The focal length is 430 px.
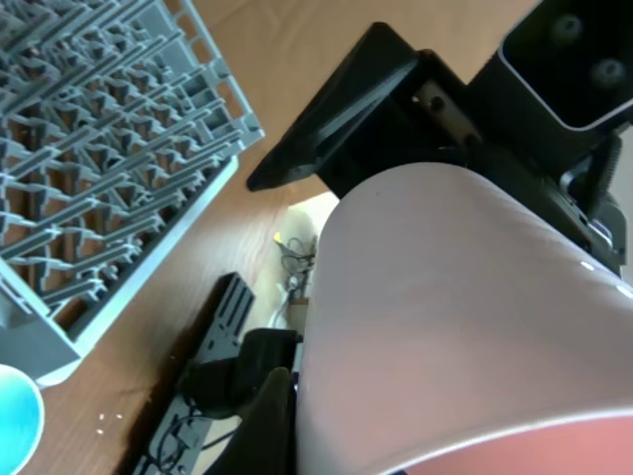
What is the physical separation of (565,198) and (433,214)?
0.370 feet

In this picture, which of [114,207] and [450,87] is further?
[114,207]

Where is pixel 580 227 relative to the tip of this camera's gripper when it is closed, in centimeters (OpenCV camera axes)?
(10.1, -3.7, 6.5)

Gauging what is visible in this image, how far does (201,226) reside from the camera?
658mm

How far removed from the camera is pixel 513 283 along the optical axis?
64 millimetres

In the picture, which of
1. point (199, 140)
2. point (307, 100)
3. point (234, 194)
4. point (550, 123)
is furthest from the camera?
point (307, 100)

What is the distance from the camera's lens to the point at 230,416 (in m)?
0.471

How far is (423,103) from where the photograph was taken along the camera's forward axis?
0.175m

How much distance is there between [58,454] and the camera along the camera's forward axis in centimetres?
37.6

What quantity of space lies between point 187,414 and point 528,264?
0.510 metres

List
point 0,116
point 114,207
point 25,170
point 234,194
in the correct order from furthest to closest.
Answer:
1. point 234,194
2. point 114,207
3. point 0,116
4. point 25,170

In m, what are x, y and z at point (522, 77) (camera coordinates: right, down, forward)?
(0.073, -0.057, 0.153)

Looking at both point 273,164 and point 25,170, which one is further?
point 25,170

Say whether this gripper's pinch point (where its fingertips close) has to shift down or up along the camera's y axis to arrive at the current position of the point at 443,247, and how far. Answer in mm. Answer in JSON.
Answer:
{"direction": "up", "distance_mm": 32}

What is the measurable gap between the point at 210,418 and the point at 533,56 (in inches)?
19.45

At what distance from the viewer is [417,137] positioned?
179 millimetres

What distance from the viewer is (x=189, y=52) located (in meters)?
0.656

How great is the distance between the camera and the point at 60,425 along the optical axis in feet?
1.263

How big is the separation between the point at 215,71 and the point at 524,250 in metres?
0.697

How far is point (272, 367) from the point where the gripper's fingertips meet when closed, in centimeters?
36.6

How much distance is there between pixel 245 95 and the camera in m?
0.879

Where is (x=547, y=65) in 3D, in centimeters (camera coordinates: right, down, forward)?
(7.8, -5.8, 14.6)

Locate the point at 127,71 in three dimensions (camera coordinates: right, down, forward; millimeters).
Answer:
(-262, -229, 583)

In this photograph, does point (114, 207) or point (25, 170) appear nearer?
point (25, 170)

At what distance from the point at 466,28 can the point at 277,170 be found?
738 millimetres

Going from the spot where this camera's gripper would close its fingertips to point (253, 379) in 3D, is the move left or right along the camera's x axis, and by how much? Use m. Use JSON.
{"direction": "left", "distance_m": 0.062}

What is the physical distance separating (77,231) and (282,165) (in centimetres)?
38.9
